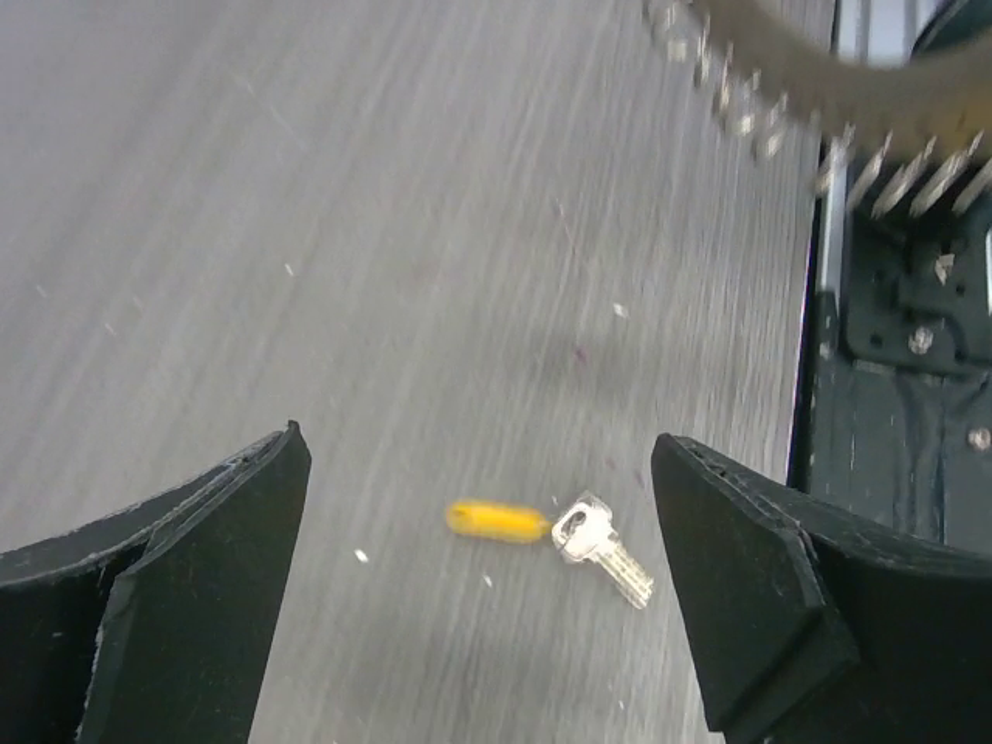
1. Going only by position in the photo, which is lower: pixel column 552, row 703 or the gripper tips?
In the photo, pixel column 552, row 703 appears lower than the gripper tips.
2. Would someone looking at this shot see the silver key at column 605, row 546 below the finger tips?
Yep.
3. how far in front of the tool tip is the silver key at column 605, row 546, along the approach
3.9 cm or so.
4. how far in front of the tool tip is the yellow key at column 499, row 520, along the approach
5.0 cm or so.
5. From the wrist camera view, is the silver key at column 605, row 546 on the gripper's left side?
Nope.
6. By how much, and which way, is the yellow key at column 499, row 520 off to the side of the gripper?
It's 0.5 cm to the right.
